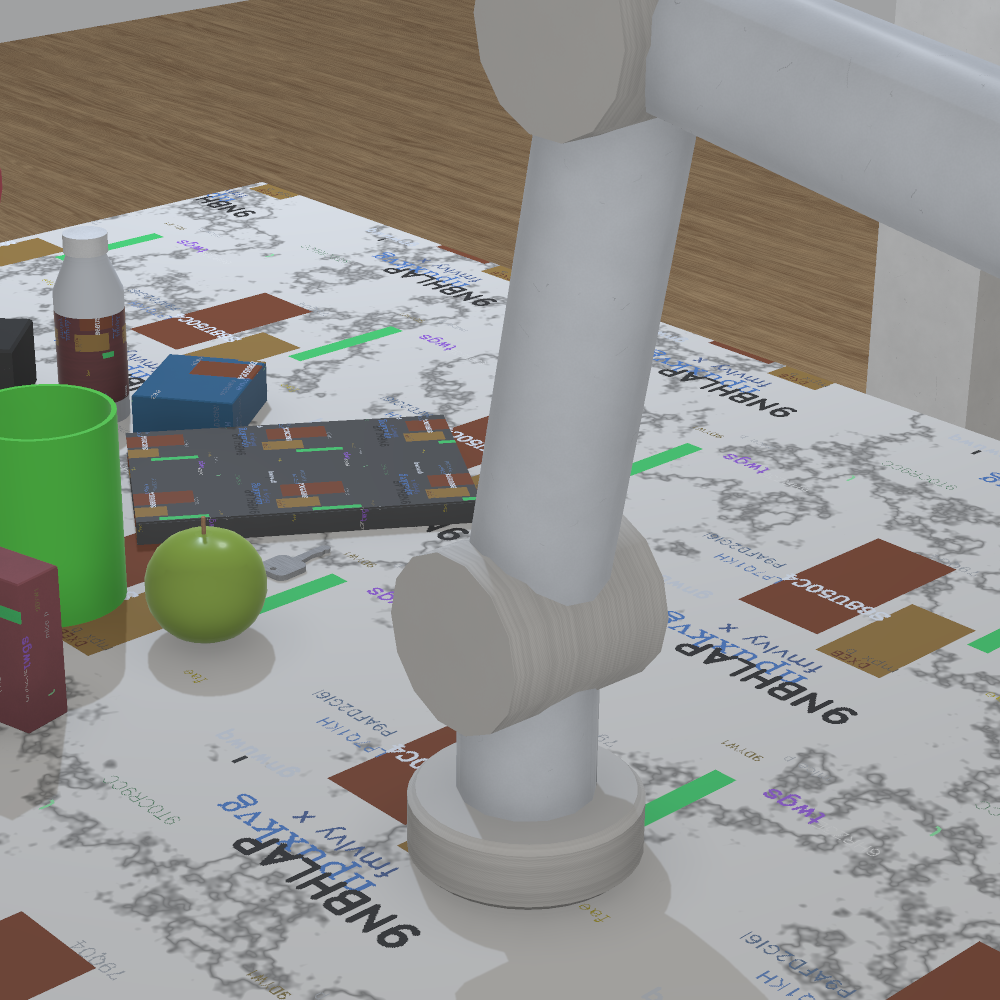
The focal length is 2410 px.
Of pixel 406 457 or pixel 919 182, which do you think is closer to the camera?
pixel 919 182

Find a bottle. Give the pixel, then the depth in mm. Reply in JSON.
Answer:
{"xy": [91, 318], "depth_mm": 1612}

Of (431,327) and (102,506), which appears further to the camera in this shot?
(431,327)

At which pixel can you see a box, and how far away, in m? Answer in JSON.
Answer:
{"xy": [199, 394], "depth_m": 1.617}

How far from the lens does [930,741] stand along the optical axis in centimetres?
125.8

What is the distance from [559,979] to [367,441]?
592 mm

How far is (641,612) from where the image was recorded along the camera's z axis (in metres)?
1.09

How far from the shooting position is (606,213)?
963mm

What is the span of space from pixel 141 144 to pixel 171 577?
447.6cm

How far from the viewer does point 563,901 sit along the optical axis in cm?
110.7

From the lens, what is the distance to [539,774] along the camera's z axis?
1.10 meters

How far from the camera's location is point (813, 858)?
3.783 feet

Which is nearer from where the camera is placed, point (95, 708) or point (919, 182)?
point (919, 182)

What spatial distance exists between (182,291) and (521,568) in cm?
90.6

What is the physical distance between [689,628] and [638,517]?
0.509 feet

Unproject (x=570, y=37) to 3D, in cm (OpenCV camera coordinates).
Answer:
(2.7, -17.6, 91.6)

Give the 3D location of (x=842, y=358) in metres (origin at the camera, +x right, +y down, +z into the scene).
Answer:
(0.624, -0.258, 4.393)

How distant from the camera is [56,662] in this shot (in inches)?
49.53

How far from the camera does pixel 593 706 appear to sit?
1.11 metres
